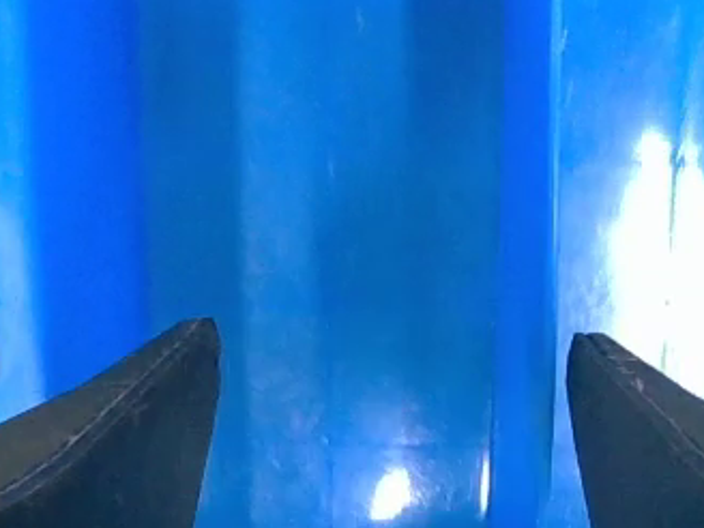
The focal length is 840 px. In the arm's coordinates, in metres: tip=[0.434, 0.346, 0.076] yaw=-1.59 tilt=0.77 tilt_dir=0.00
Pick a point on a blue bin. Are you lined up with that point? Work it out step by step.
Blue bin: pixel (417, 59)
Where the gripper would land if lowered vertically: (395, 313)
Offset right in the picture ≈ 0.005 m
Offset up in the picture ≈ 0.056 m
Picture right, in the arm's axes = (cos(yaw), sin(yaw)) = (cos(-1.59), sin(-1.59)) = (-0.019, -1.000)
Picture up, in the arm's axes = (-sin(yaw), cos(yaw)) = (1.000, -0.019)
Move = offset right × picture right + offset up × picture up = 0.005 × (-0.019, -1.000) + 0.056 × (1.000, -0.019) = (0.056, -0.006) m
New position = tip + move = (0.434, 0.346) + (0.056, -0.006) = (0.490, 0.340) m
Distance to move = √(0.056² + (-0.006)²) = 0.056 m
Lined up (within 0.02 m)? 0.056 ≥ 0.02, so no
